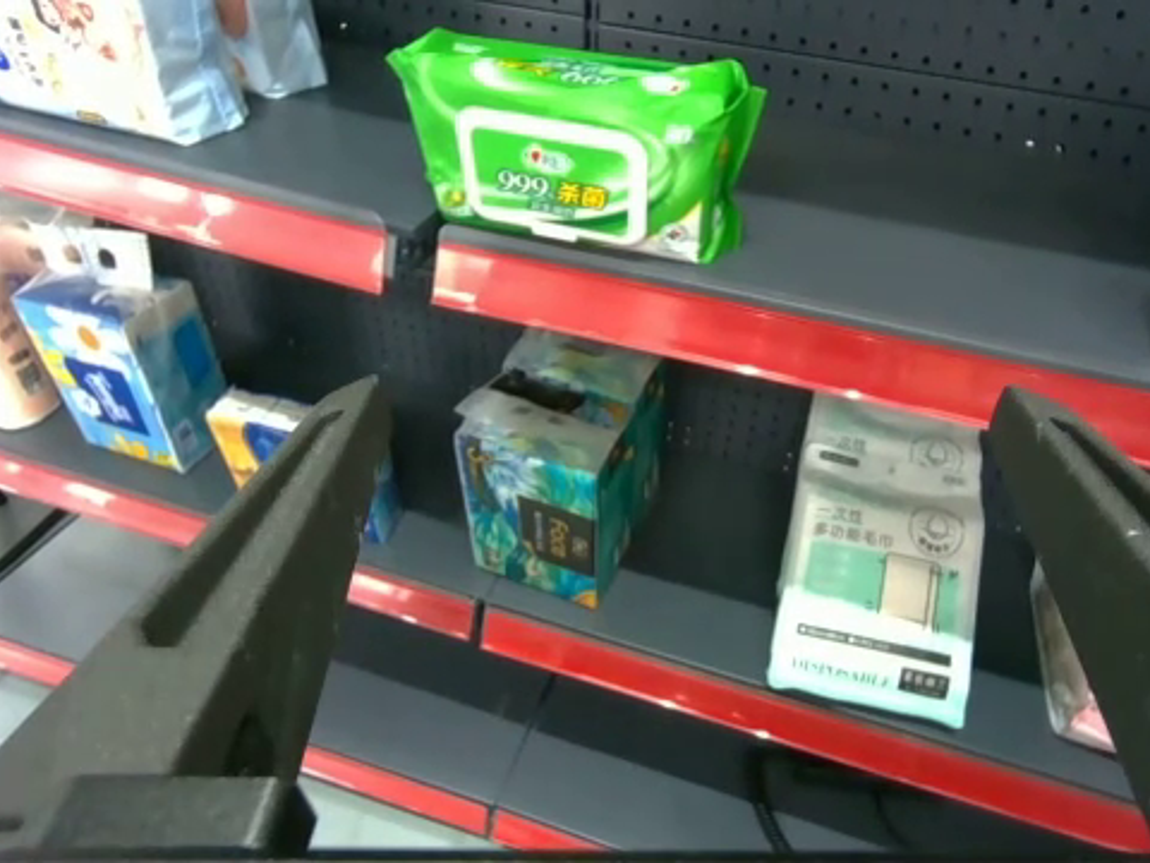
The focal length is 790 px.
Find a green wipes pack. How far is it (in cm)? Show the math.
Location: (585, 145)
Endpoints: (417, 129), (741, 164)
Apparent size = sqrt((741 - 417)^2 + (164 - 129)^2) = 326 px
True size: about 18.7 cm
Distance from the camera = focal length * true size / apparent size = 790 * 18.7 / 326 = 45.3 cm
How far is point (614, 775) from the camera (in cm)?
96.3
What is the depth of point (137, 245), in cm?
70.8
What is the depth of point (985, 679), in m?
0.729
